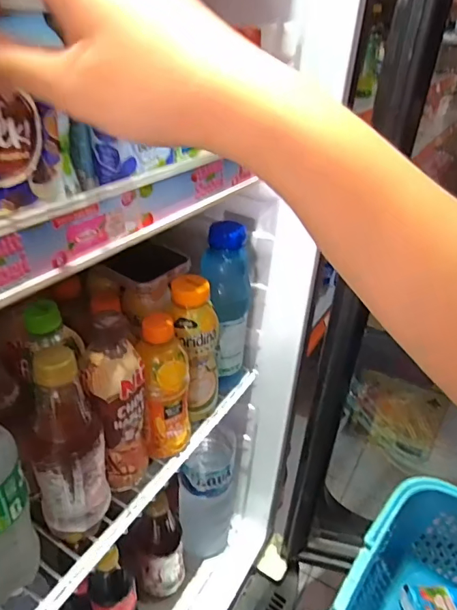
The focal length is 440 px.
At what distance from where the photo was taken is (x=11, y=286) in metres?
0.23

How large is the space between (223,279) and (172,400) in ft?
0.47

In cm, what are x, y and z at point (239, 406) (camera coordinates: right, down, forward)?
(1.6, 15.2, 66.6)

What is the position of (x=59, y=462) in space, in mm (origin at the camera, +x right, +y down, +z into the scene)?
(-132, 123, 346)

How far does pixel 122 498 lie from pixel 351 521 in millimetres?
620

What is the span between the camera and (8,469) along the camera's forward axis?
303mm

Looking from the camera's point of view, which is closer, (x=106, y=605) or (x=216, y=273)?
(x=216, y=273)

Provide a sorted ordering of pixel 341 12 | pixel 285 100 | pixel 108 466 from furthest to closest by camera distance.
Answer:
1. pixel 108 466
2. pixel 341 12
3. pixel 285 100

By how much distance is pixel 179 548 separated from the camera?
2.175 feet

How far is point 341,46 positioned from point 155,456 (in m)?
0.43

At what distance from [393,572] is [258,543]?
224 millimetres

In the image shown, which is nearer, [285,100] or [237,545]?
[285,100]

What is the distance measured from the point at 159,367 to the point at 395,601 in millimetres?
575

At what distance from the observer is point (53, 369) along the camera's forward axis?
1.050 feet

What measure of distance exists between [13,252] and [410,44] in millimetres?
337

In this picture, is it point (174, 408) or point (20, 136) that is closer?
point (20, 136)

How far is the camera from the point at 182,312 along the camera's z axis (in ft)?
1.49

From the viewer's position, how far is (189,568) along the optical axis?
0.74 meters

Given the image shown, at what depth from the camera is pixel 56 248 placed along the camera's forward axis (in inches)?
9.60

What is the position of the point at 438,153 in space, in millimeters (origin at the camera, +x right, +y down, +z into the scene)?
(993, -716, 2097)

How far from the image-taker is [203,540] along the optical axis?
752 millimetres

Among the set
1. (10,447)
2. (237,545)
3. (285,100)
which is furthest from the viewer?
(237,545)

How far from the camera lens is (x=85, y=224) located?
0.841 ft
